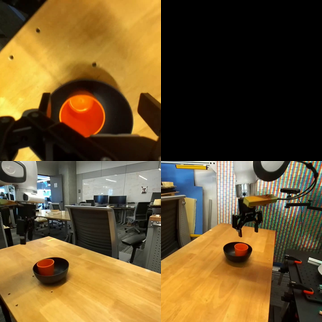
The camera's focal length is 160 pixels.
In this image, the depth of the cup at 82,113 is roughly 36 cm.
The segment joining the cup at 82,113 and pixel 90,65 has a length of 11 cm.
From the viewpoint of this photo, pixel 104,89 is 31 cm away.
